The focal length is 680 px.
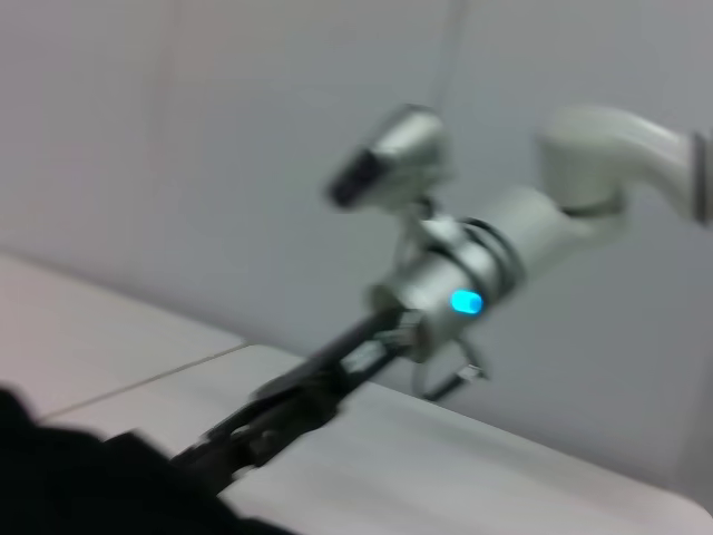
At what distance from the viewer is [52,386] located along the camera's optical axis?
602 millimetres

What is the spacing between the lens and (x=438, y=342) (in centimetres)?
49.4

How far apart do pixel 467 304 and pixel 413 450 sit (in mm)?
250

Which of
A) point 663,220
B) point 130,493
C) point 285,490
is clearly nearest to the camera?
point 130,493

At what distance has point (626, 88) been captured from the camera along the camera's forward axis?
77.8cm

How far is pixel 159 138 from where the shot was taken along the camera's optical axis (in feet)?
3.135

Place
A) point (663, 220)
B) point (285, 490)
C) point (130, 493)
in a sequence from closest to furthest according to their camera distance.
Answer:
1. point (130, 493)
2. point (285, 490)
3. point (663, 220)

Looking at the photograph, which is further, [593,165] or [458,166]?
[458,166]

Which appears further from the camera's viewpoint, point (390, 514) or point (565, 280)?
point (565, 280)

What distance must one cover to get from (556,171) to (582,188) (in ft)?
0.079

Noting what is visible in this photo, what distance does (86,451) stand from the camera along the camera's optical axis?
1.551ft

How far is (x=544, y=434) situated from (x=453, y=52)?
1.571ft

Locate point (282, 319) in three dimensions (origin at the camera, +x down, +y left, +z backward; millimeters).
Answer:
(66, 91, -936)

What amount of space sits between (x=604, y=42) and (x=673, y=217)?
21.4 cm

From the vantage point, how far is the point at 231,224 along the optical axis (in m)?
0.942

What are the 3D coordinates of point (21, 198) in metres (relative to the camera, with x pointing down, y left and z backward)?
(-0.108, 0.488, -1.023)

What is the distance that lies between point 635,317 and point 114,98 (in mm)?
749

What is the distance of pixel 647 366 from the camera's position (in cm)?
80.3

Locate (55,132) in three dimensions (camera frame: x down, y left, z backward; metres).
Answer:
(-0.203, 0.427, -0.996)

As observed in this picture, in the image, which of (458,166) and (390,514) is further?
(458,166)

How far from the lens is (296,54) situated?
2.908 feet

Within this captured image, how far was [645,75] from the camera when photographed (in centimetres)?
77.1

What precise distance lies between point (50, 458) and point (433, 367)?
0.519 meters
